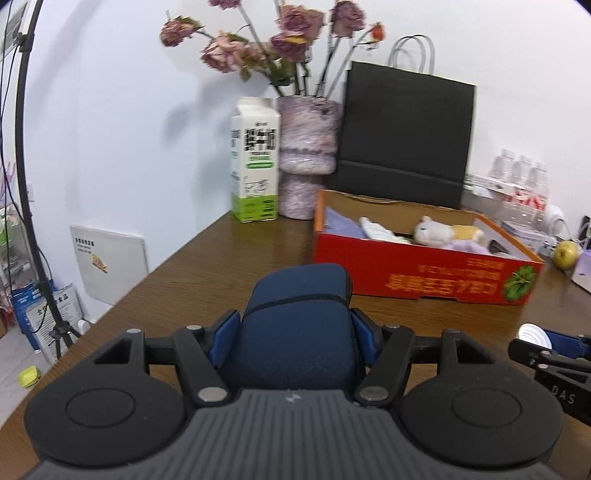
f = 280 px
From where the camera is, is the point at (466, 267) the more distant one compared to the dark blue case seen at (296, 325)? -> yes
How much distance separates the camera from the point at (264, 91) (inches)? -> Looks like 22.2 in.
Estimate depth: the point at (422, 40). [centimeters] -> Estimated at 44.4 cm.
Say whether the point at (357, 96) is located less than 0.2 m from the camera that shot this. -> no
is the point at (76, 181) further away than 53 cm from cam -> yes
